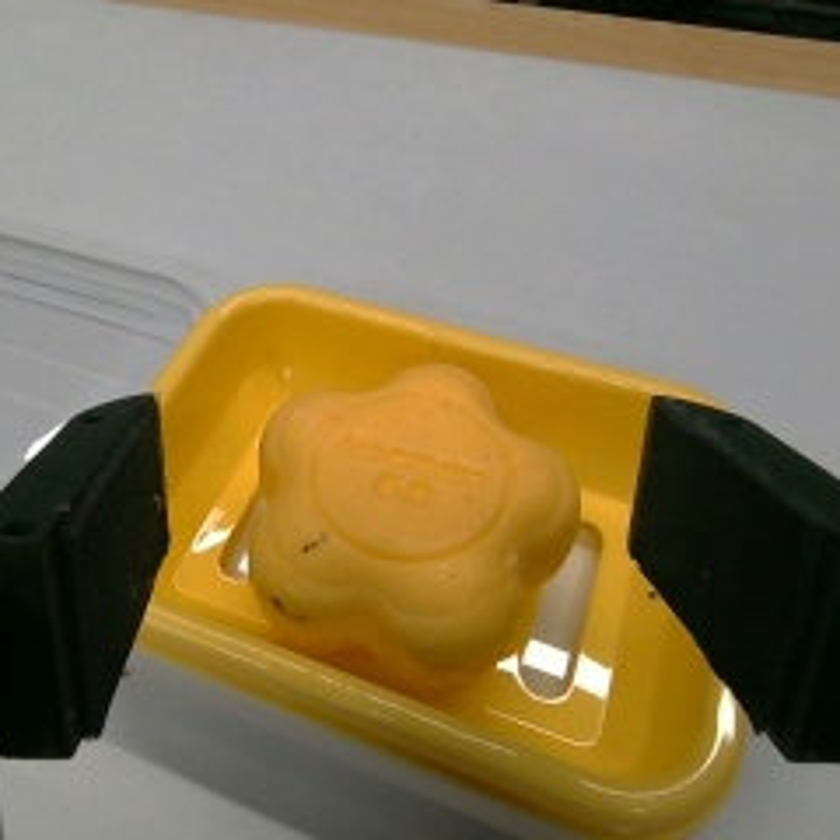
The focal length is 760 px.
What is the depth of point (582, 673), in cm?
15.6
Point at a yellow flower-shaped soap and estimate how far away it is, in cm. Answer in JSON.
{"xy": [414, 523], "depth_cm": 13.5}
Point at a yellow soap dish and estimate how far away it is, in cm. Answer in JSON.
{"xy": [589, 733], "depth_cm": 14.9}
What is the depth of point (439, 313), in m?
0.23
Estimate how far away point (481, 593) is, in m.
0.13
